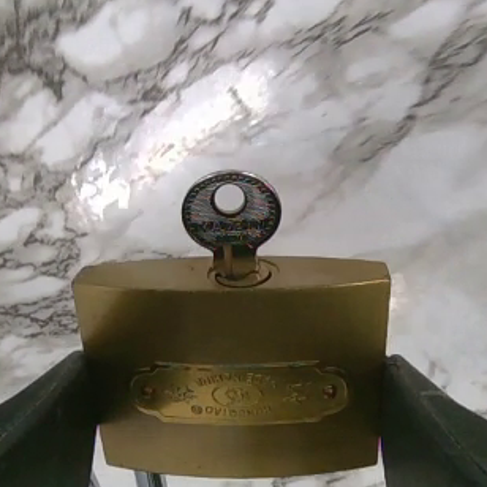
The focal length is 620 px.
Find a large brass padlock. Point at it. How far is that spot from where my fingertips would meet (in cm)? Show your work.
Where the fingertips would meet: pixel (241, 370), depth: about 14.9 cm
Large brass padlock: pixel (237, 362), depth: about 13.0 cm
Forward = object depth - fingertip depth = 13.0 - 14.9 = -1.9 cm
Right of the fingertips: about 0.0 cm
Down from the fingertips: about -0.4 cm
Total distance = sqrt(forward^2 + right^2 + down^2) = sqrt((-1.9)^2 + 0.0^2 + (-0.4)^2) = 1.9 cm
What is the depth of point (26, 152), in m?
0.21
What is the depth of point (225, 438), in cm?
13.8
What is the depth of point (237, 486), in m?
0.24
